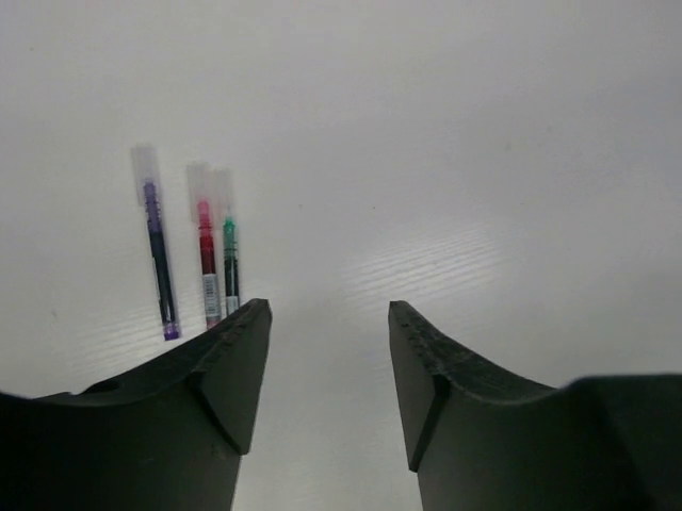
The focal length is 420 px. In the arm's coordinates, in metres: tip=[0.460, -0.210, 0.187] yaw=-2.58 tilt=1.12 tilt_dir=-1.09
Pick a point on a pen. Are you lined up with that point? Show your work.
Pen: at (143, 154)
Going straight down, the gripper lands at: (299, 331)
Gap right in the image ≈ -0.115 m
Gap up in the image ≈ 0.125 m
Image right, in the arm's axes = (cos(yaw), sin(yaw)) = (cos(-2.58), sin(-2.58)) = (-0.846, -0.533)
Image up, in the arm's axes = (-sin(yaw), cos(yaw)) = (0.533, -0.846)
Move = gap right × image right + gap up × image up = -0.115 × (-0.846, -0.533) + 0.125 × (0.533, -0.846) = (0.164, -0.044) m
Target = tip + move = (0.460, -0.210) + (0.164, -0.044) = (0.624, -0.254) m
Length of the move = √(0.164² + (-0.044)²) = 0.170 m
Lined up (within 0.02 m)? 0.170 ≥ 0.02, so no
